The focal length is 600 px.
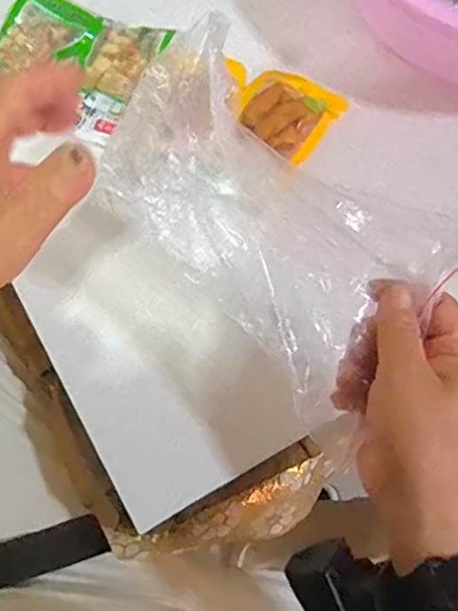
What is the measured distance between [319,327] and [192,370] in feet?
0.41

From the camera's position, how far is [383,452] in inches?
11.96

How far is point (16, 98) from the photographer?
0.889 ft

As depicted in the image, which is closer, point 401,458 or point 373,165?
point 401,458

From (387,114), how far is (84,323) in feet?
1.02

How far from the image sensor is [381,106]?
20.88 inches

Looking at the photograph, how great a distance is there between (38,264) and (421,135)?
332 mm

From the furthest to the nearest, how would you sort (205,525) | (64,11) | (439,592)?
(64,11), (205,525), (439,592)

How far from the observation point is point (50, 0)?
0.52 metres

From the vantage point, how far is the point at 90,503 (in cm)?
40.5

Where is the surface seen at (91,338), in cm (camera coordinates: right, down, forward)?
(-10.0, 2.4, 43.6)

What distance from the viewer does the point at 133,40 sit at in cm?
52.5

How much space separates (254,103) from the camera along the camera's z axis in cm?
51.3

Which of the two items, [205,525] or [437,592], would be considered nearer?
[437,592]

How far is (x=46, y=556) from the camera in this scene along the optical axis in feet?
1.41

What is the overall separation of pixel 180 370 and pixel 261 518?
0.412 ft

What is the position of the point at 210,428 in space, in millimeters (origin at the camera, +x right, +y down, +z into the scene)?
(-13, 84, 410)

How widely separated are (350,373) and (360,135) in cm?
25.4

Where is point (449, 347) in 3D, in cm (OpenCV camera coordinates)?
(11.3, 2.2, 31.6)

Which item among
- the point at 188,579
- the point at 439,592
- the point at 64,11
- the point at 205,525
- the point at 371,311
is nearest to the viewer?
the point at 439,592

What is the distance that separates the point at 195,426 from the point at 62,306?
13.2 cm

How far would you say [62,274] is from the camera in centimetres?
44.7

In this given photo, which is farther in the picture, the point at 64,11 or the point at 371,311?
the point at 64,11
